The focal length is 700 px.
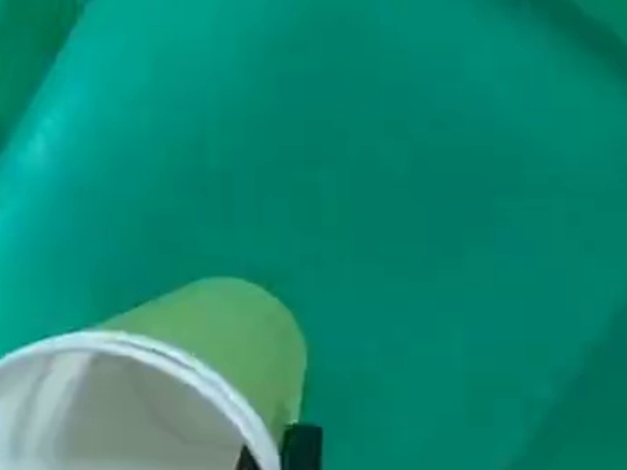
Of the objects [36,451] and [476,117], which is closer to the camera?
[36,451]

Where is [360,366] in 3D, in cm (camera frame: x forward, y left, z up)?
(24.1, -1.6, -4.6)

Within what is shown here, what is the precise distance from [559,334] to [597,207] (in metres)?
0.046

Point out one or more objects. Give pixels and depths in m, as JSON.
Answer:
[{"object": "green tray", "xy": [468, 137], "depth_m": 0.231}, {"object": "cup", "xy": [123, 404], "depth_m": 0.186}]

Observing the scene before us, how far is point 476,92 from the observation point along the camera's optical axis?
229 mm

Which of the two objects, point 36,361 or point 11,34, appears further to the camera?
point 11,34

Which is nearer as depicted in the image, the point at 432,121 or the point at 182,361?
the point at 182,361

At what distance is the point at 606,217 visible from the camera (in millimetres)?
235

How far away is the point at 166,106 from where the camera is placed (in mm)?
229

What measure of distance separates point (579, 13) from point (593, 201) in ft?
0.204

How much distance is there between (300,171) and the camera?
0.762 feet

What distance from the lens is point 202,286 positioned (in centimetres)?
21.8

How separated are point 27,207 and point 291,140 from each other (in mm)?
90

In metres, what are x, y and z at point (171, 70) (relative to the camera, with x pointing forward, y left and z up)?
(0.228, 0.046, 0.054)

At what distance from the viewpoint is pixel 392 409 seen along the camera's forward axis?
24.3 cm

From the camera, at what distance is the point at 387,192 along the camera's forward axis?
233 millimetres

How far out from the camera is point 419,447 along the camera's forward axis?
24.5cm

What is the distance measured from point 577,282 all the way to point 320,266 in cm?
8.8
